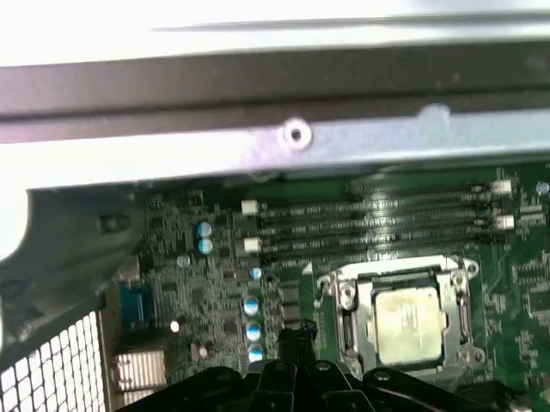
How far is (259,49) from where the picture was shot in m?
0.05

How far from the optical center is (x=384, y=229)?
0.21 m

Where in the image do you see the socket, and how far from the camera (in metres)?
(345, 297), 0.203 metres

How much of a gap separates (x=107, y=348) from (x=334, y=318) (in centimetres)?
12.5

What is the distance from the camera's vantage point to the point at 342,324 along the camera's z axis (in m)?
0.20

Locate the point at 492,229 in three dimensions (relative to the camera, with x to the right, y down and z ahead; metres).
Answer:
(0.132, 0.011, 0.203)

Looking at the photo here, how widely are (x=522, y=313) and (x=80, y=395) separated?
253 millimetres

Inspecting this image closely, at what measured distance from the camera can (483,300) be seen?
0.705 feet

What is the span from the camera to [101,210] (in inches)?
4.33

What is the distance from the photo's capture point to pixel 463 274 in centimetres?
20.8

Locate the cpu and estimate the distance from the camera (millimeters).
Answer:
(411,322), 202 millimeters

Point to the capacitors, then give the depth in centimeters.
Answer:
(250, 305), 19.5 centimeters

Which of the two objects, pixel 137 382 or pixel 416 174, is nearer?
pixel 137 382

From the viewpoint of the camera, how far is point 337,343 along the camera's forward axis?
0.678ft

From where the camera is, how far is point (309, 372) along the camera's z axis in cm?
10.5

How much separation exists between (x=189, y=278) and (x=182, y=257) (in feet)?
0.04

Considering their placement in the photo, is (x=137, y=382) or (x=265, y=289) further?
(x=265, y=289)

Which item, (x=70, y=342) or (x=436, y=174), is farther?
(x=436, y=174)

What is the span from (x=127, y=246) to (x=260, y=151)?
105 mm

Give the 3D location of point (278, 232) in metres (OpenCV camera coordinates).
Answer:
(0.003, 0.013, 0.203)
